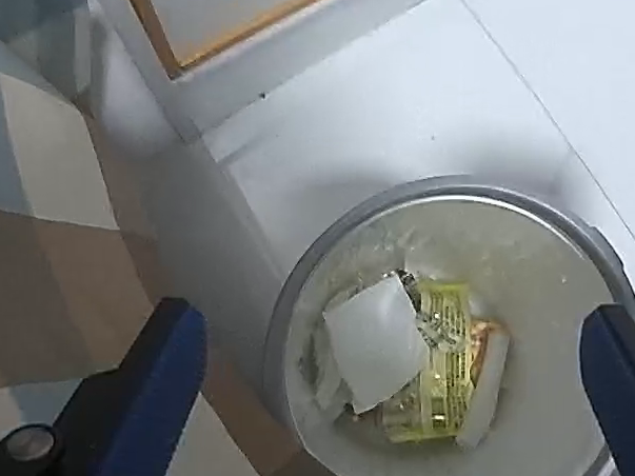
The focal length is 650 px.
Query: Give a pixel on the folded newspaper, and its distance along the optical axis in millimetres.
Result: No folded newspaper visible.
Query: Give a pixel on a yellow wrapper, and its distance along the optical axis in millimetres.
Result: [443, 378], 471 millimetres
